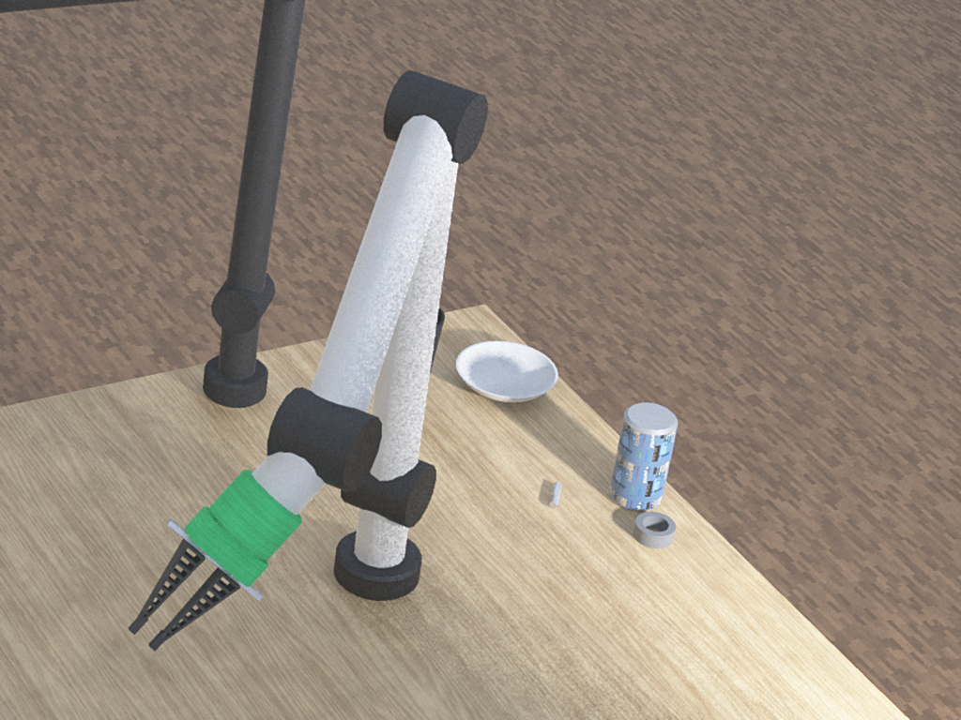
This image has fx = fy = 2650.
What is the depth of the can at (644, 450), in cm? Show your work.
Real size ≈ 13.4 cm
Edges: (632, 510), (654, 404)
Size in pixels = √((654 - 632)² + (510 - 404)²) = 108 px
Depth = focal length · real size / size in pixels = 2650 · 13.4 / 108 = 328.8 cm
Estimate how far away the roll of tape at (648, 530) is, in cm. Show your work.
Real size ≈ 5.0 cm
Edges: (633, 530), (675, 530)
Size in pixels = 675 - 633 = 42 px
Depth = focal length · real size / size in pixels = 2650 · 5.0 / 42 = 315.5 cm
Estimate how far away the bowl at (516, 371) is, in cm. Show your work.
Real size ≈ 12.8 cm
Edges: (458, 371), (556, 371)
Size in pixels = 556 - 458 = 98 px
Depth = focal length · real size / size in pixels = 2650 · 12.8 / 98 = 346.1 cm
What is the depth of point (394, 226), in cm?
260.9
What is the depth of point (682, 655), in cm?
301.3
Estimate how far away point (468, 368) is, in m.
3.433
